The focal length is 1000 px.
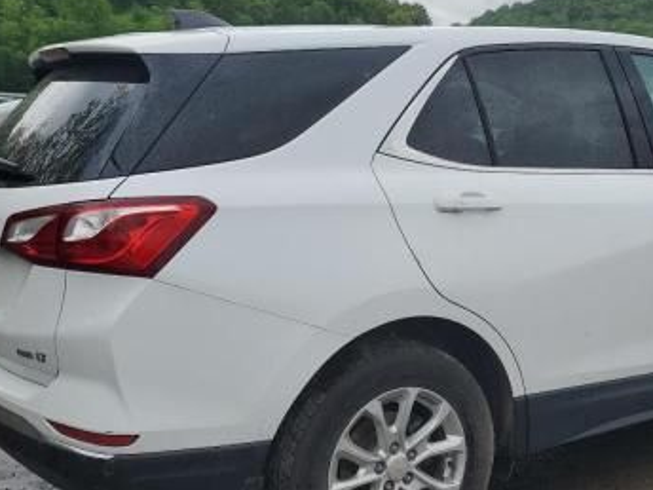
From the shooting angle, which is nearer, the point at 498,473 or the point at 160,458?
the point at 160,458

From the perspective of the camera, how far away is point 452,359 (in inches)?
123

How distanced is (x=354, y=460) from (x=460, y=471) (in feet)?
1.30

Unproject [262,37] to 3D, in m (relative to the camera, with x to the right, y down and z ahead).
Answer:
(-0.19, -0.64, 3.18)

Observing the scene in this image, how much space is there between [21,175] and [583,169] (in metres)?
1.85

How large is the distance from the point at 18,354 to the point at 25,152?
0.64 metres

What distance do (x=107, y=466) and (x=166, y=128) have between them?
37.1 inches

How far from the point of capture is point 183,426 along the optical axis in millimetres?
2754

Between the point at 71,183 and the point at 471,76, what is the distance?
4.42 feet

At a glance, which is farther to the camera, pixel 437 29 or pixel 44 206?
pixel 437 29

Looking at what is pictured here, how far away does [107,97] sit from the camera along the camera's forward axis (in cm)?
309

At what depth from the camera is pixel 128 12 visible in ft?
230

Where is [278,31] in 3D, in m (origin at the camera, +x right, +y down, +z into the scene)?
(-0.15, -0.68, 3.25)

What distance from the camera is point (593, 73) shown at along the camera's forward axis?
3711mm

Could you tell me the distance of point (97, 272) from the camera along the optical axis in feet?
9.00

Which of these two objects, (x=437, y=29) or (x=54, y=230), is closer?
(x=54, y=230)

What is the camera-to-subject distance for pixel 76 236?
2.78m

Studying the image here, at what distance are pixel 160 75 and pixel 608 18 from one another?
42.7 meters

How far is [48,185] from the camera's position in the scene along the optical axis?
9.71 ft

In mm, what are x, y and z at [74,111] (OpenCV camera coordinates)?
(-757, -405, 3166)

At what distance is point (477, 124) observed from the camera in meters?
3.32
